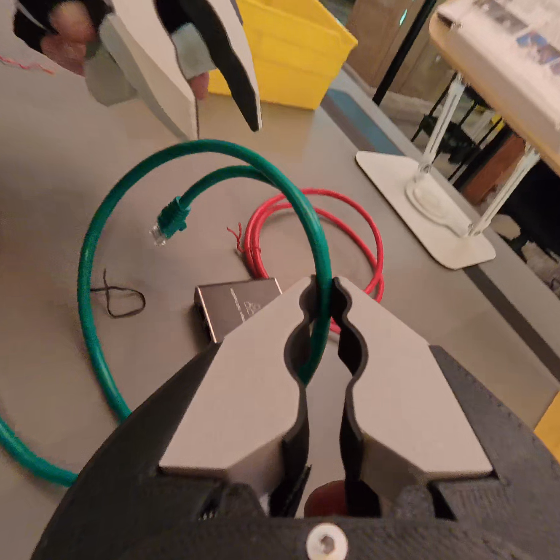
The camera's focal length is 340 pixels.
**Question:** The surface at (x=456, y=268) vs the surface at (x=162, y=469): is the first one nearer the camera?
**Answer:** no

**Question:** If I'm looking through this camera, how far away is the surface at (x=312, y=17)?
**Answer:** 53.2 cm

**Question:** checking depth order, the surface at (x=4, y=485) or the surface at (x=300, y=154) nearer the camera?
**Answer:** the surface at (x=4, y=485)

